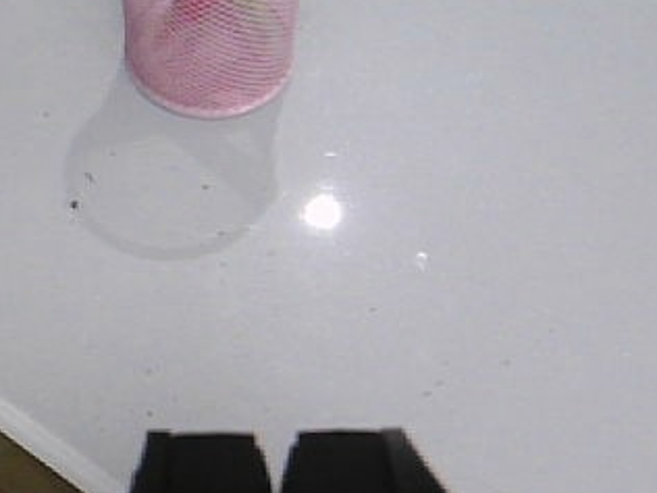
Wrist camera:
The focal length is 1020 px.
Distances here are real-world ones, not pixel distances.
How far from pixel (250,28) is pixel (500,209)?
Straight line: 0.137 m.
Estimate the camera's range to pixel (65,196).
0.439 m or so.
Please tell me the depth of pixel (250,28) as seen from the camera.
I'd say 0.428 m.
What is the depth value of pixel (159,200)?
Depth: 0.443 m.
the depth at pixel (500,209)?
I'd say 0.462 m.
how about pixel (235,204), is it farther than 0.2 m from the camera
Yes.
